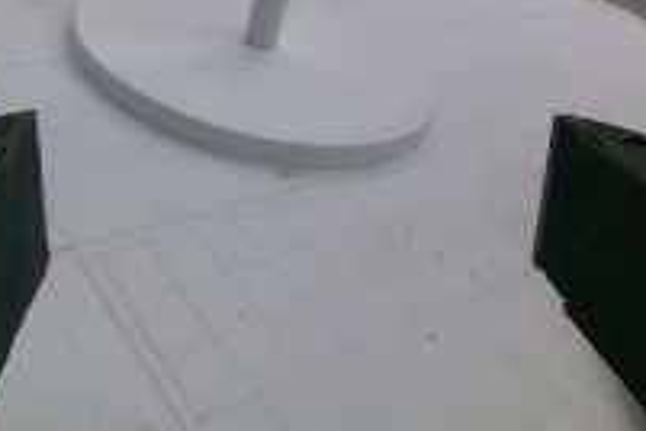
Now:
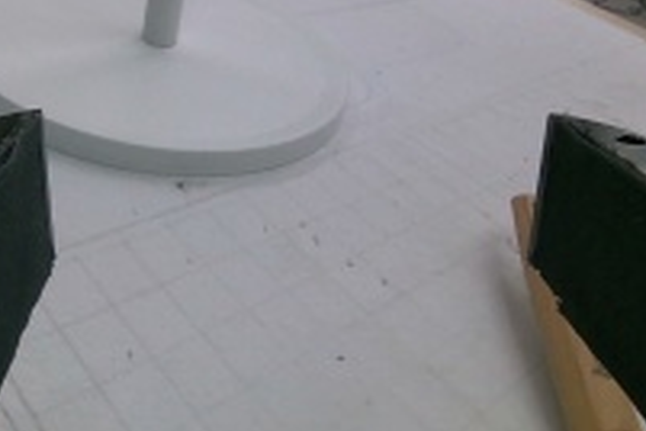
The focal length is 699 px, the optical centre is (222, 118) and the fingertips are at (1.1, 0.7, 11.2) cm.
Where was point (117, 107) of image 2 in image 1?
[225, 100]
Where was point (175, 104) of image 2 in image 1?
[277, 101]
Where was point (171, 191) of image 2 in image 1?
[275, 178]
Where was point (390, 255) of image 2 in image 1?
[477, 253]
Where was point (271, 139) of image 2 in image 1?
[364, 139]
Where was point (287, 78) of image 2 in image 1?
[380, 85]
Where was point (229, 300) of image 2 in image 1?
[330, 278]
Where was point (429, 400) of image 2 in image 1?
[516, 382]
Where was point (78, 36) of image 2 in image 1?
[188, 35]
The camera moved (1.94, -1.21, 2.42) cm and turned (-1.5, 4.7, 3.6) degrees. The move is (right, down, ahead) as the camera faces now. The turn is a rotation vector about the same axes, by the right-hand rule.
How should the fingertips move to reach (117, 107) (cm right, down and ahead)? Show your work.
Match in image 1: (225, 100)
Lens distortion: small
Without the rotation = (225, 100) rotated by (1.5, -4.7, -3.6) degrees = (166, 83)
Disparity in x = 166 - 117 = 49 px
Pixels from centre = 166 - 222 = -56 px
Depth = (focal length × move right - pixels from centre × move ahead) / disparity = (699 × 1.94 - (-56) × 2.42) / 49 = (1356.06 - (-135.52)) / 49 = 1491.58 / 49 = 30.4 cm
Right of the camera = (x - centre x) × depth / focal length = (117 - 222) × 30.4 / 699 = -4.6 cm
Down from the camera = (y - centre y) × depth / focal length = (107 - 118) × 30.4 / 699 = -0.5 cm
From the fingertips = (right, down, depth) - fingertips = (-4.6, -0.5, 30.4) - (1.1, 0.7, 11.2) = (-5.7, -1.2, 19.2) cm
Would the fingertips close on that exact spot? no
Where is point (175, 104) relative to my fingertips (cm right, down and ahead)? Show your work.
Match in image 1: (277, 101)
Lens distortion: small
Without the rotation = (277, 101) rotated by (1.5, -4.7, -3.6) degrees = (218, 81)
Disparity in x = 218 - 175 = 43 px
Pixels from centre = 218 - 222 = -4 px
Depth = (focal length × move right - pixels from centre × move ahead) / disparity = (699 × 1.94 - (-4) × 2.42) / 43 = (1356.06 - (-9.68)) / 43 = 1365.74 / 43 = 31.8 cm
Right of the camera = (x - centre x) × depth / focal length = (175 - 222) × 31.8 / 699 = -2.1 cm
Down from the camera = (y - centre y) × depth / focal length = (104 - 118) × 31.8 / 699 = -0.6 cm
From the fingertips = (right, down, depth) - fingertips = (-2.1, -0.6, 31.8) - (1.1, 0.7, 11.2) = (-3.2, -1.3, 20.6) cm
Would the fingertips close on that exact spot? no
